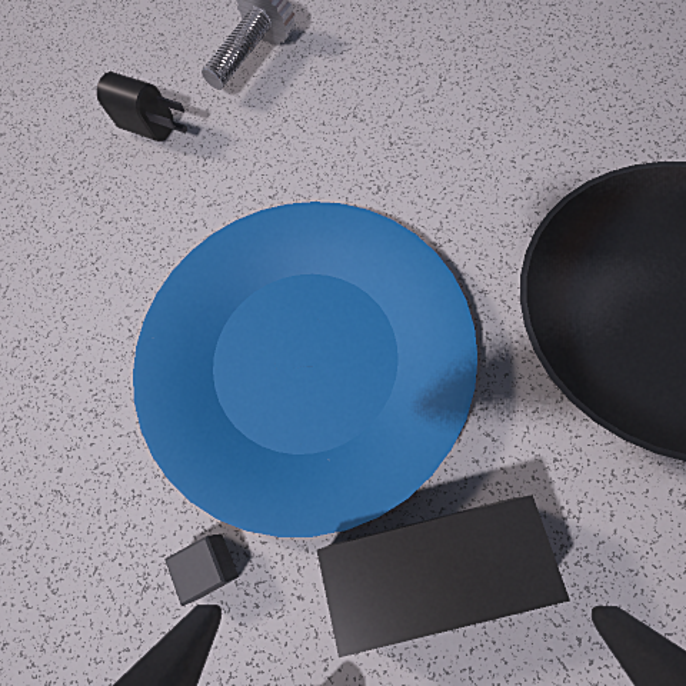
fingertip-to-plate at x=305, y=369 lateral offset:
Left by 0.035 metres.
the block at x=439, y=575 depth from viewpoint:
0.192 metres.
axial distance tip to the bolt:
0.227 metres.
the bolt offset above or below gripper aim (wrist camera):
Up by 0.232 metres.
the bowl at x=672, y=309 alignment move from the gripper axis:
Right by 0.147 metres, then up by 0.062 metres.
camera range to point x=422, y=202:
0.289 metres.
